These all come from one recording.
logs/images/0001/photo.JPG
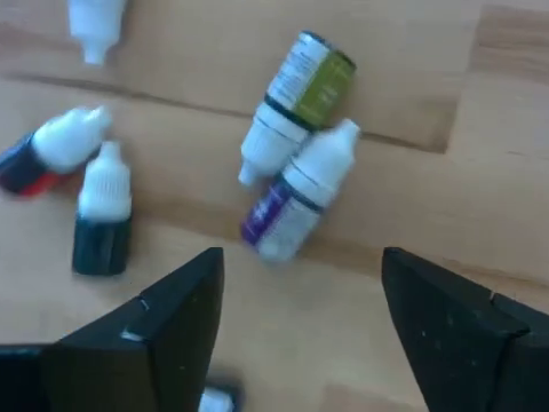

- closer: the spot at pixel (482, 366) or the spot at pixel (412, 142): the spot at pixel (482, 366)
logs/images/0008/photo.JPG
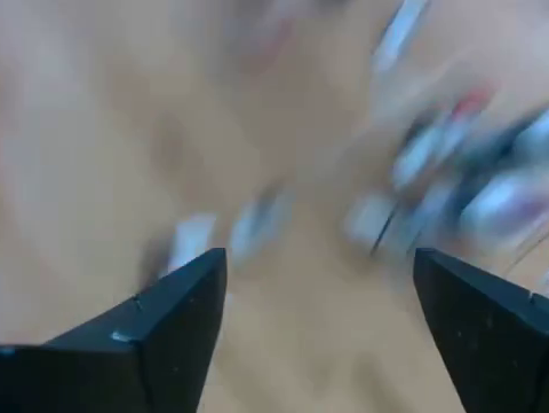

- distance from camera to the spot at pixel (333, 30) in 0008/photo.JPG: 28.7 cm
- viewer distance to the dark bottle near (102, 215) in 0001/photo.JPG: 13.1 cm
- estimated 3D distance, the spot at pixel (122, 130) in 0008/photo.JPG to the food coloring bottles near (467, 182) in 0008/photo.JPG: 26.2 cm
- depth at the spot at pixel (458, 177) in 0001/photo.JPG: 11.7 cm
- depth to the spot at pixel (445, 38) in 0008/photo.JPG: 28.7 cm
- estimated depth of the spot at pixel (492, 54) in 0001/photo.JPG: 10.9 cm
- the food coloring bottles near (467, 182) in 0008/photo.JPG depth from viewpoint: 27.6 cm
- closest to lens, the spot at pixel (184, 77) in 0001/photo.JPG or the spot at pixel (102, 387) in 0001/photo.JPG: the spot at pixel (102, 387) in 0001/photo.JPG
